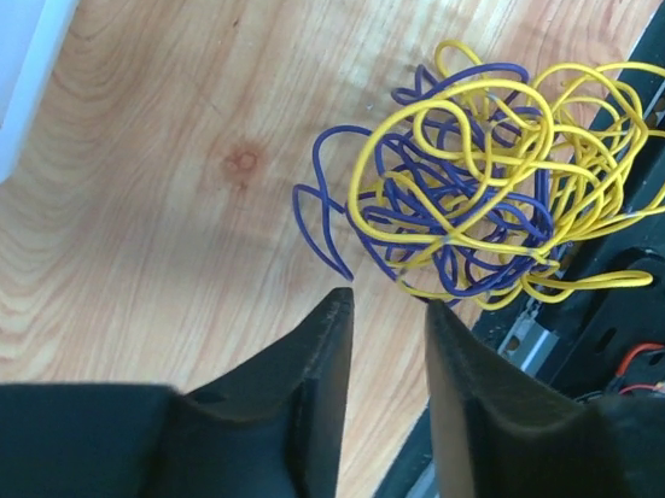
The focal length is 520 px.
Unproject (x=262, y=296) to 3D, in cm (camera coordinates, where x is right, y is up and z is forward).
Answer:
(-2.5, -1.7, 19.7)

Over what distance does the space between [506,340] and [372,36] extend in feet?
0.561

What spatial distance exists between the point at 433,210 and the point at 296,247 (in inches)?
2.11

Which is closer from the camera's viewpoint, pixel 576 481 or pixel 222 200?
pixel 576 481

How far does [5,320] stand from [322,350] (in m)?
0.134

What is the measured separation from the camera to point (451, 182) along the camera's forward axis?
16.3cm

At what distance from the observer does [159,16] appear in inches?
5.75

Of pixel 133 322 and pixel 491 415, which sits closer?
pixel 491 415

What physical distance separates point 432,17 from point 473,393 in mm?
124

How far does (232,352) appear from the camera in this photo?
0.207m

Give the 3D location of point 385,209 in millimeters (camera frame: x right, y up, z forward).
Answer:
(18, 13, 176)

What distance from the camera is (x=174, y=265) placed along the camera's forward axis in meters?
0.184

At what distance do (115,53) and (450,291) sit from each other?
13.3 centimetres

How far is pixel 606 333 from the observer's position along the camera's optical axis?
0.235m

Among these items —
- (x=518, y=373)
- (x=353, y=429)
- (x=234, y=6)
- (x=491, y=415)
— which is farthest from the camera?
(x=353, y=429)

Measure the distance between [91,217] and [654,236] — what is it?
0.737 ft

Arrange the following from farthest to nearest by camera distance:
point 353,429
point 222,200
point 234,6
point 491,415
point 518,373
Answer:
point 353,429, point 222,200, point 234,6, point 518,373, point 491,415

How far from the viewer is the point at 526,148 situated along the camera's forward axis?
14.8 cm

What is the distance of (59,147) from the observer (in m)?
0.159

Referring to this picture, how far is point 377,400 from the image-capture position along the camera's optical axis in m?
0.236

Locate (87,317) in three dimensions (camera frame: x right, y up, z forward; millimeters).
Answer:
(-83, -23, 188)

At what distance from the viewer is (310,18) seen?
0.152 m

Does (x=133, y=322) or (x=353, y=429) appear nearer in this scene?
(x=133, y=322)
